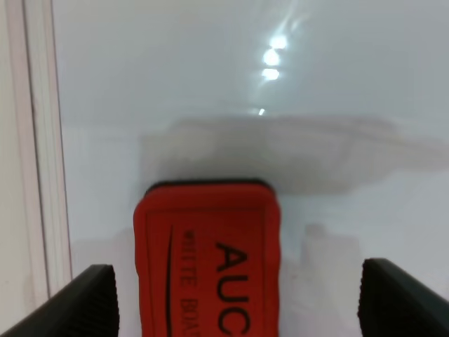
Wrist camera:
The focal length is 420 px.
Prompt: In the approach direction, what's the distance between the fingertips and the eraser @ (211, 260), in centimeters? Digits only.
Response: 2.9

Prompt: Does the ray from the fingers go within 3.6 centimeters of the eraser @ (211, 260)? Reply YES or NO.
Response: YES

